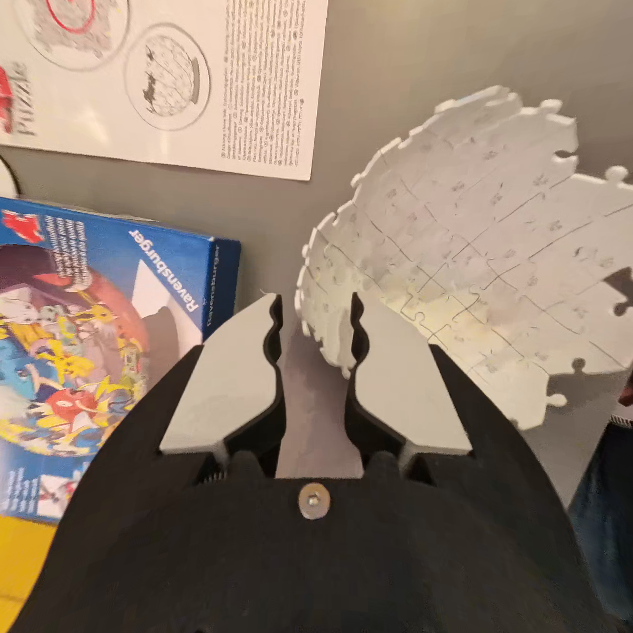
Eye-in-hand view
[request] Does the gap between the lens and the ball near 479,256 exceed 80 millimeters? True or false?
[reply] true
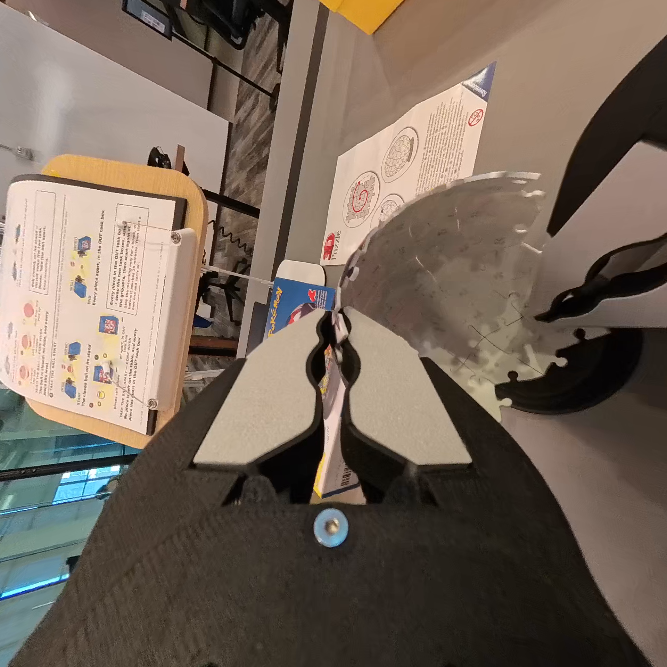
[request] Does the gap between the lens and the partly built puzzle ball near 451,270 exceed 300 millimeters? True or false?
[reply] false
